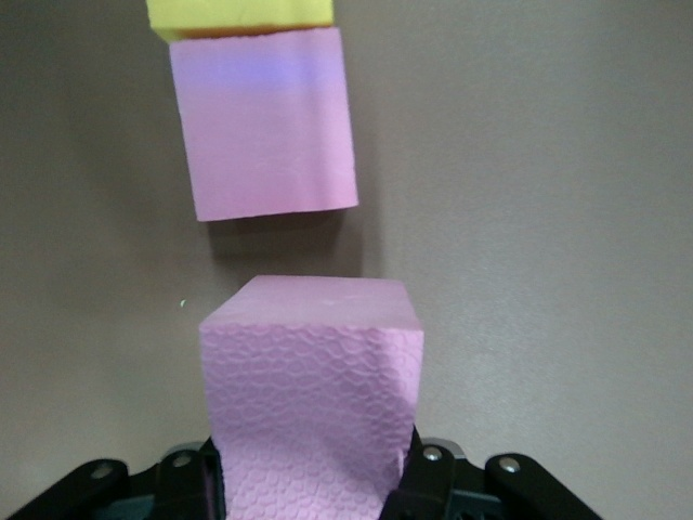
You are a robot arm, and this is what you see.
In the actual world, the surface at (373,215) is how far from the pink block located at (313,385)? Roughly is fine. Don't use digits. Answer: twelve centimetres
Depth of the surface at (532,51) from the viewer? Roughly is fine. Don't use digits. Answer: nineteen centimetres
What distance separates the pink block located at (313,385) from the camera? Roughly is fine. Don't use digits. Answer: eleven centimetres
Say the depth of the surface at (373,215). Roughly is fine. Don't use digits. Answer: twenty-one centimetres
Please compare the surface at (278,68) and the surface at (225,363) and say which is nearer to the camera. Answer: the surface at (225,363)
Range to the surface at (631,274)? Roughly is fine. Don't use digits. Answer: twenty-one centimetres
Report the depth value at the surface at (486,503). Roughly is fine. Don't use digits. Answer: ten centimetres
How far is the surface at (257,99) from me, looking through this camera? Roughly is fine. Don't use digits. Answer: fifteen centimetres
